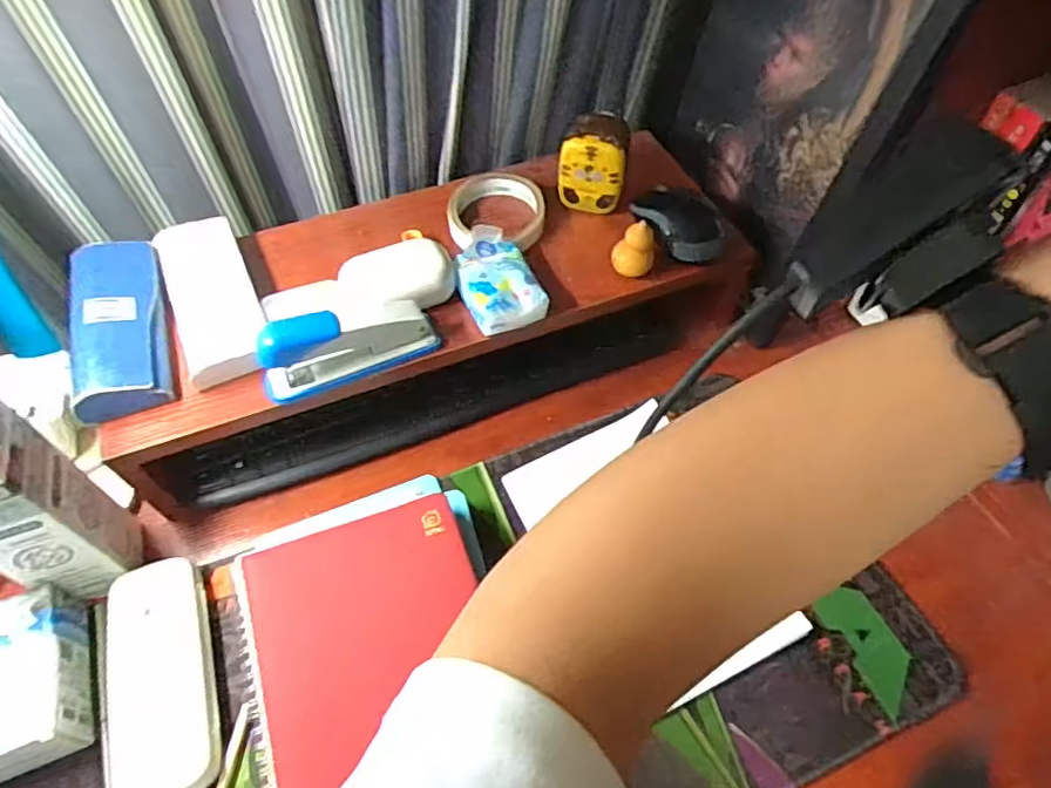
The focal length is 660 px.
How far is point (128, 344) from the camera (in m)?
0.48
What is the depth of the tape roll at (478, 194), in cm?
57.9
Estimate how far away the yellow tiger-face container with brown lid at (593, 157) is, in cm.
57.5
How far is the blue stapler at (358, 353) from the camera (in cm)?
48.8
